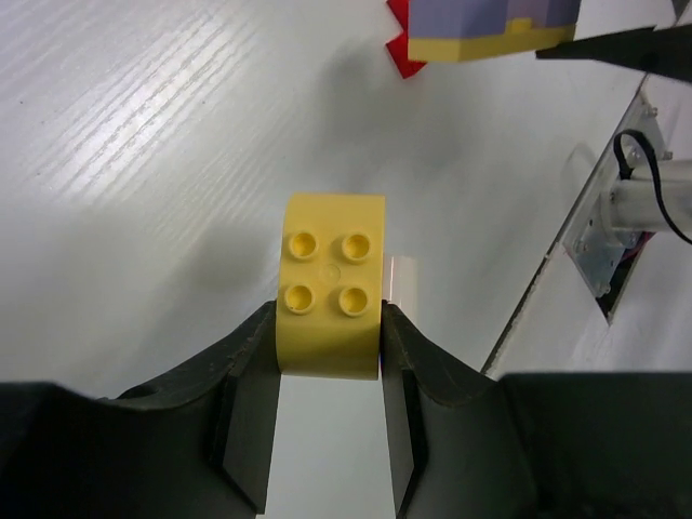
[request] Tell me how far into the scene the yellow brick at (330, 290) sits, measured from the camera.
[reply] 12.7 centimetres
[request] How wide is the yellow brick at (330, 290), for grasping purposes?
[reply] 3.1 centimetres
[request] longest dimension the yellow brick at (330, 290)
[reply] 5.8 centimetres
